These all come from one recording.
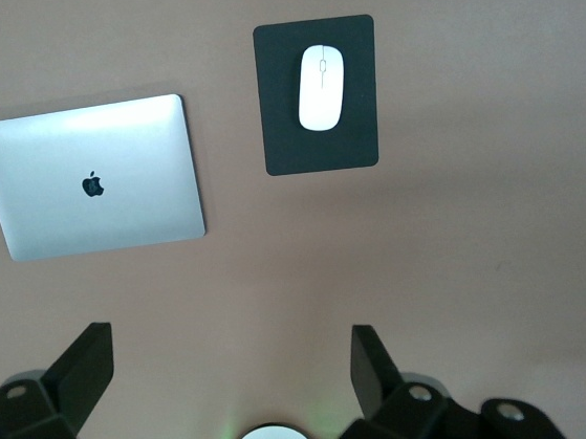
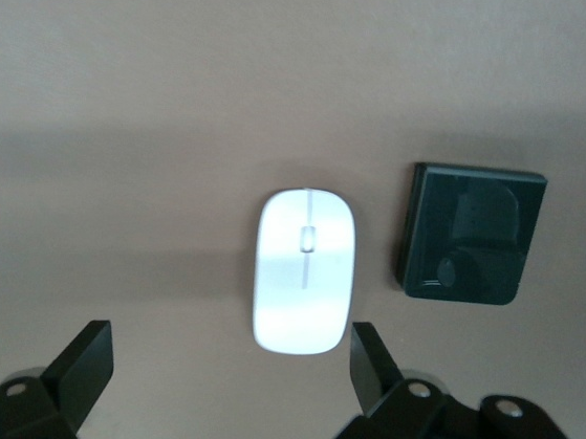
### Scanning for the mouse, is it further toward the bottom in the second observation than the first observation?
yes

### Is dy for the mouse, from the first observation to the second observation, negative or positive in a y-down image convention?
positive

